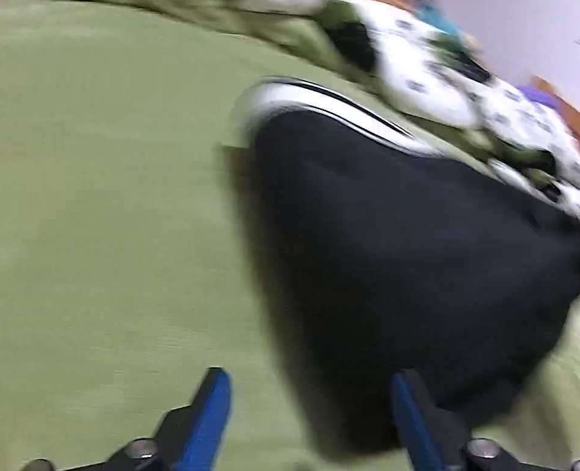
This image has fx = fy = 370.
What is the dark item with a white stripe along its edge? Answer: A black piece of cloth, probably clothing
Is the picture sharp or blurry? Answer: The picture is blurry, with soft edges and little fine detail.
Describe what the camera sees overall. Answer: A black cloth item with a white stripe lies on a green fabric surface that looks like a bed. Rumpled white bedding with dark and green patches is bunched up at the top right. The two tips of a gripper show at the bottom edge.
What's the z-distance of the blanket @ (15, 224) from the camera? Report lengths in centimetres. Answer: ~16.8cm
